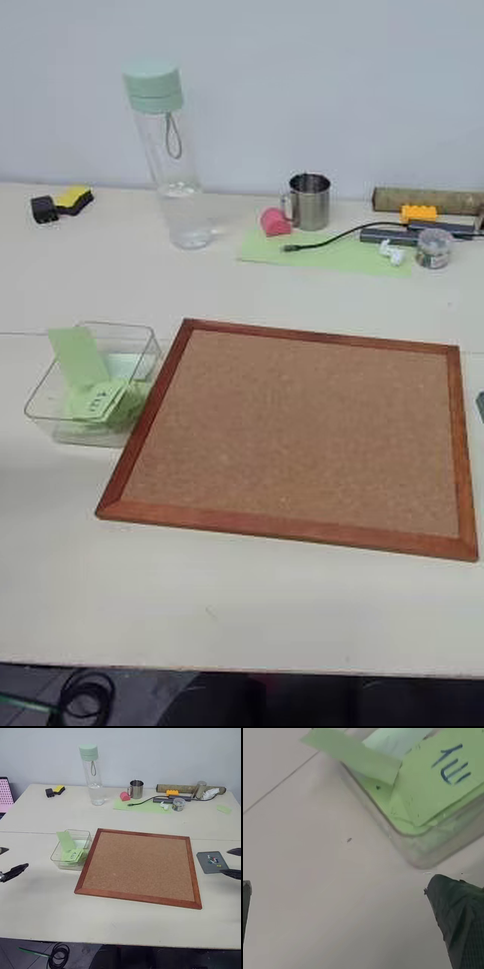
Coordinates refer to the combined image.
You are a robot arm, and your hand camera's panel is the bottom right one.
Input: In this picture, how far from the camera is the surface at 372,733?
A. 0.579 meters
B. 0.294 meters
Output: B. 0.294 meters
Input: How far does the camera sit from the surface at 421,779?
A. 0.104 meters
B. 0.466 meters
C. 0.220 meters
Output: C. 0.220 meters
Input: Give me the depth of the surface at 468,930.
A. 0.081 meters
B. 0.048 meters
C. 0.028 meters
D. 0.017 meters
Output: A. 0.081 meters
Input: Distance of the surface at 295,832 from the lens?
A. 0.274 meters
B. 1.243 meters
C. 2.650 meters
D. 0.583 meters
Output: A. 0.274 meters
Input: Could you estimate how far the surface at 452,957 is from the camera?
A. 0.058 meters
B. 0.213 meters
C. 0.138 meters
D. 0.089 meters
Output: D. 0.089 meters
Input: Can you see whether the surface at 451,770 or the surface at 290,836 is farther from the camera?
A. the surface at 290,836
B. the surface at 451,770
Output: A. the surface at 290,836
